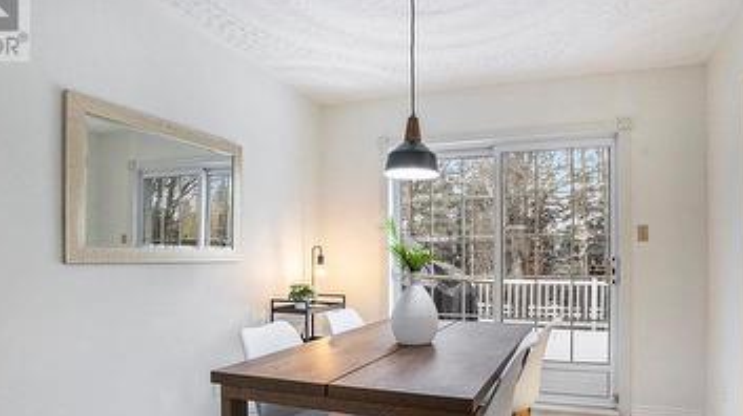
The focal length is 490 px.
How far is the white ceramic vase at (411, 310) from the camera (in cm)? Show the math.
Opposite edges: (414, 282), (414, 346)
True size ~ 29.4 cm
Apparent size = 346 - 282 = 64 px
Depth = focal length * true size / apparent size = 490 * 29.4 / 64 = 225.1 cm
